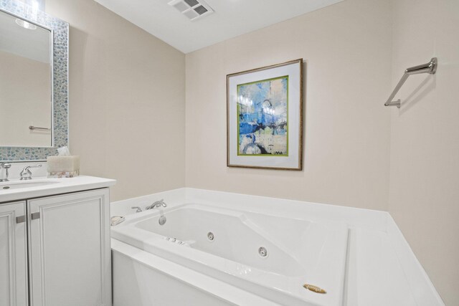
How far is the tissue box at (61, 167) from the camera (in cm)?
143.7
